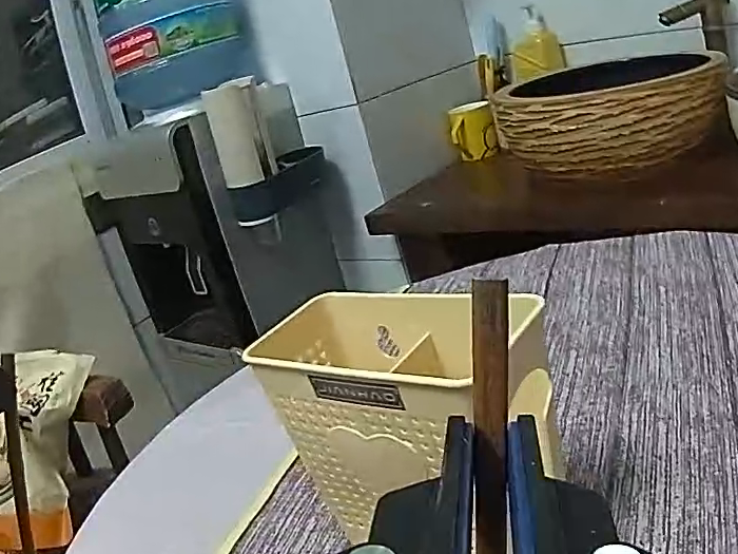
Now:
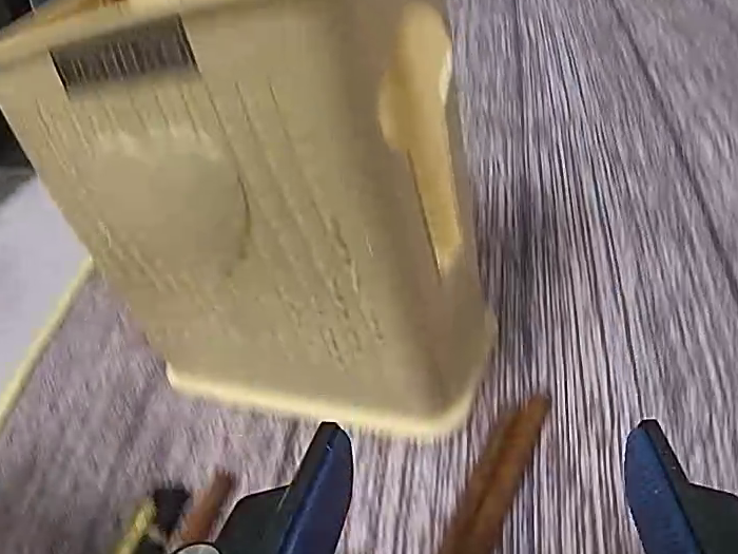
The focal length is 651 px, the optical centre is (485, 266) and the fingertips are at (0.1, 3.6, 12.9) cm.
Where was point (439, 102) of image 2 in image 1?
[548, 427]
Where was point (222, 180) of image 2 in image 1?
[415, 462]
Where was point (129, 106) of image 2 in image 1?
[358, 414]
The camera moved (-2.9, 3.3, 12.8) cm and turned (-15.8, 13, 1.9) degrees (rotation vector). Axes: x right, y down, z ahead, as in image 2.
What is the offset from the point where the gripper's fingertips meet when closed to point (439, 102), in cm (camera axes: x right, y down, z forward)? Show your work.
In image 1: (548, 427)
Lens distortion: small
Without the rotation = (548, 427) rotated by (15.8, -13, -1.9) degrees = (401, 244)
Parallax in y = 244 - 102 = 142 px
Pixels from centre = 244 - 266 = -22 px
Depth = (focal length · move down - pixels from centre · move ahead) / parallax = (651 · 3.3 - (-22) · 12.8) / 142 = (2148.3 - (-281.6)) / 142 = 2429.9 / 142 = 17.1 cm
Right of the camera = (x - centre x) · depth / focal length = (439 - 485) · 17.1 / 651 = -1.2 cm
Down from the camera = (y - centre y) · depth / focal length = (102 - 266) · 17.1 / 651 = -4.3 cm
Offset = (right, down, depth) - fingertips = (-1.2, -4.3, 17.1) - (0.1, 3.6, 12.9) = (-1.3, -7.9, 4.2) cm
Is that point where the fingertips would close? no
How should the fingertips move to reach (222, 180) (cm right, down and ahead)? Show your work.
In image 1: (415, 462)
Lens distortion: too large to triangulate
Depth by eye ≈ 15.4 cm
Right of the camera ≈ -6.6 cm
Down from the camera ≈ -2.2 cm
Offset = (right, down, depth) - fingertips = (-6.6, -2.2, 15.4) - (0.1, 3.6, 12.9) = (-6.7, -5.8, 2.5) cm
Is that point where the fingertips would close? no
